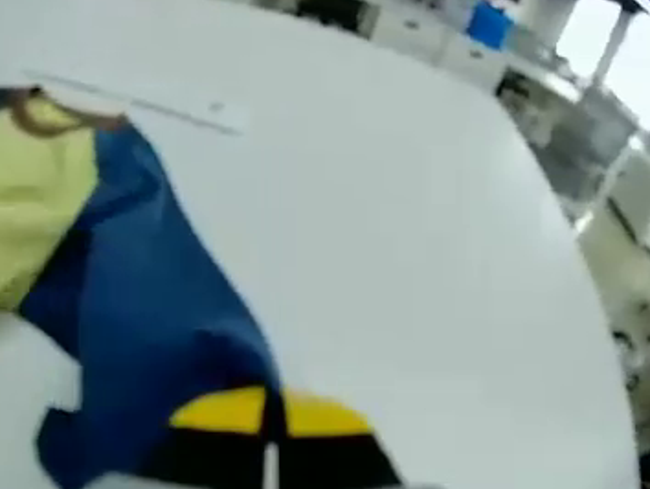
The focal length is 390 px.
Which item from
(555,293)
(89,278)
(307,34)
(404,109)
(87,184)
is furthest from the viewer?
(307,34)

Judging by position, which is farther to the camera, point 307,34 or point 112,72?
point 307,34

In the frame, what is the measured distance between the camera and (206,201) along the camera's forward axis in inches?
10.95

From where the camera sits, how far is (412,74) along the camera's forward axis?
73.0 centimetres

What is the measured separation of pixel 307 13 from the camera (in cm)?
272.3

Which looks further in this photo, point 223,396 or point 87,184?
point 87,184

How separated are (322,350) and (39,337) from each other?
161 millimetres

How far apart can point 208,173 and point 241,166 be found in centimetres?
3.4

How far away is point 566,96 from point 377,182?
2.484 metres

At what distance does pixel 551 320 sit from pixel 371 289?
192mm

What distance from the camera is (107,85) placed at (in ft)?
1.161

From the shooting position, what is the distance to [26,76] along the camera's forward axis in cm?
32.4

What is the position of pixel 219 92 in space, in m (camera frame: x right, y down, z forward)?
(-0.120, -0.176, 0.411)

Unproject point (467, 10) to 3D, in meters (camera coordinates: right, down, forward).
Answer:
(1.050, -1.559, 2.178)

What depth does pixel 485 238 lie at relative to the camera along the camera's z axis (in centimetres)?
37.1

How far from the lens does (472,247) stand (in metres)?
0.352

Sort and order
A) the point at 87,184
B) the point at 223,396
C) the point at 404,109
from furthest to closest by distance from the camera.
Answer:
the point at 404,109, the point at 87,184, the point at 223,396

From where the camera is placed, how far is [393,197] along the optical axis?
365mm

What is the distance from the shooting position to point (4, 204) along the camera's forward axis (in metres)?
0.197

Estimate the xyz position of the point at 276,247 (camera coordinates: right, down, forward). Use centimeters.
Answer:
(-3.4, 0.2, 27.0)

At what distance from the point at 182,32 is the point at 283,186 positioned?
42.7 centimetres

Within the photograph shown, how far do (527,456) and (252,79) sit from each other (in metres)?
0.502

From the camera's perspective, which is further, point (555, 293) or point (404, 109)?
point (404, 109)
